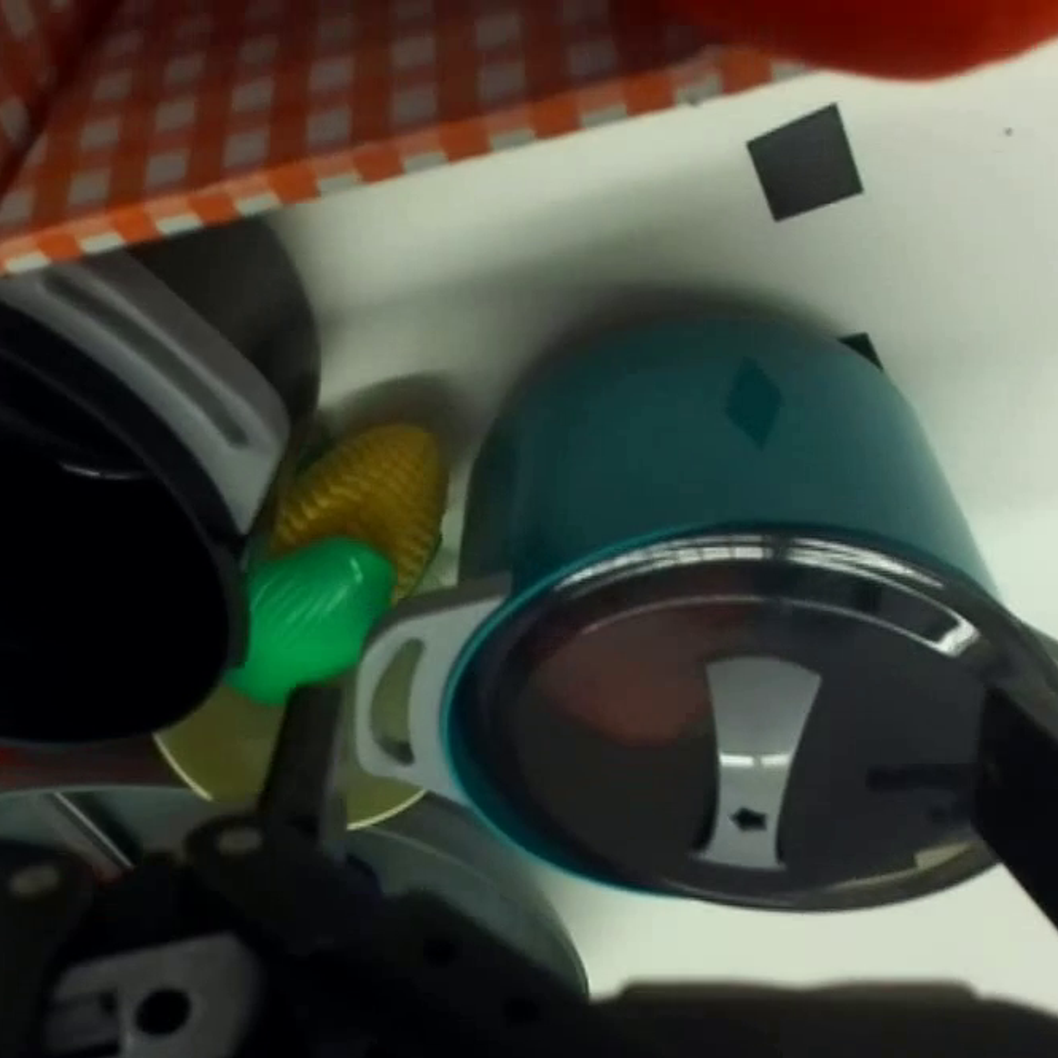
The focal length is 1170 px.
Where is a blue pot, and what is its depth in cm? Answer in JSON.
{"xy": [716, 646], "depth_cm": 20.2}
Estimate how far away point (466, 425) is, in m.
0.282
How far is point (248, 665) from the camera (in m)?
0.275
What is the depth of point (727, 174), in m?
0.237
